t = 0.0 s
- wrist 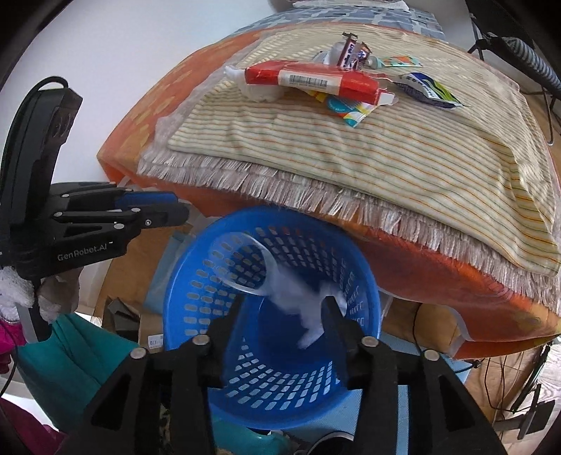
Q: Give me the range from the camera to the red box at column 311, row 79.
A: Around 15.8 cm.
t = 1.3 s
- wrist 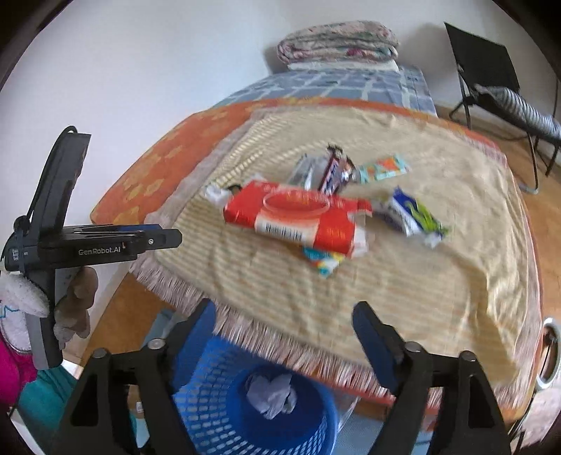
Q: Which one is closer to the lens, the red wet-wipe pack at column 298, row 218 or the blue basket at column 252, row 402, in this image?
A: The red wet-wipe pack, I think.
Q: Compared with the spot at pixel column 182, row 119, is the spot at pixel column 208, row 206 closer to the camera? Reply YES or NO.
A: YES
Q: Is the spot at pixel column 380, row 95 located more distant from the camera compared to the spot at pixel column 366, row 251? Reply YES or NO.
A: YES
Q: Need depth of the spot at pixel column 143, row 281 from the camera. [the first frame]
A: That's 62.3 cm.
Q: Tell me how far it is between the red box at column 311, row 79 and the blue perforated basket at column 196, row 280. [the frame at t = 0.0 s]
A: 28.2 cm or so.
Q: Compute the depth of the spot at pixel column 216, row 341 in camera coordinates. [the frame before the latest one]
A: Maybe 7.8 cm.
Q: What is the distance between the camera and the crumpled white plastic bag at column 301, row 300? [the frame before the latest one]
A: Somewhere near 38.5 cm.
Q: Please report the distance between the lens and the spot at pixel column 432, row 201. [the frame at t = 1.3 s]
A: Maybe 24.1 cm.
